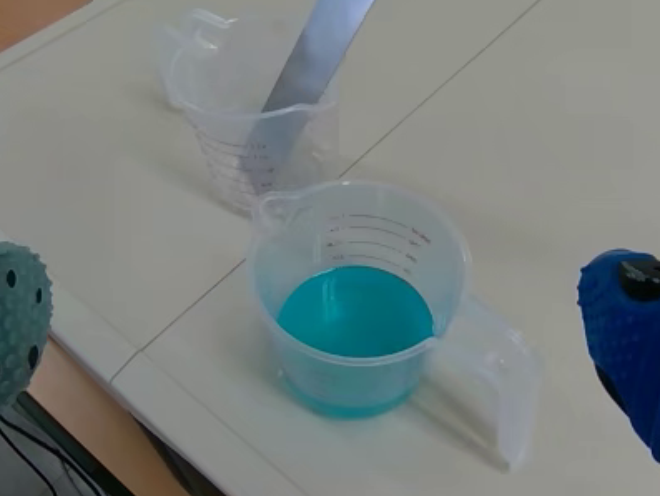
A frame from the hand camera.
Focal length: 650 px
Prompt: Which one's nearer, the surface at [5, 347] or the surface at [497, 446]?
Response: surface at [5, 347]

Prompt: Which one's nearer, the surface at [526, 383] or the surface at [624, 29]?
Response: surface at [526, 383]

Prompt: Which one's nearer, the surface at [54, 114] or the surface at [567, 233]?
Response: surface at [567, 233]

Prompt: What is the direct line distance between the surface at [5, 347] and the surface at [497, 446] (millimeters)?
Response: 260

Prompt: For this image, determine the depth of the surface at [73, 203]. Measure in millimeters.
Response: 413

